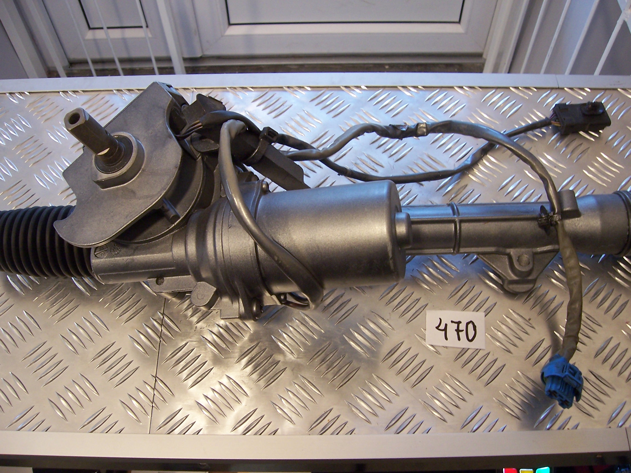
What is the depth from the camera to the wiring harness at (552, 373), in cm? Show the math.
Edge pixels: (218, 142), (582, 290)
Actual size across the line of sight ≈ 30.5 cm
Size in the image = √((582 - 218)² + (290 - 142)²) = 393 px
Focal length ≈ 660 px
Depth = focal length × actual size / size in the image = 660 × 30.5 / 393 = 51.2 cm
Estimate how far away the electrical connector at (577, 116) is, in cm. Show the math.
Edge pixels: (551, 119), (608, 116)
Actual size across the line of sight ≈ 5.4 cm
Size in the image = √((608 - 551)² + (119 - 116)²) = 57 px
Depth = focal length × actual size / size in the image = 660 × 5.4 / 57 = 62.5 cm
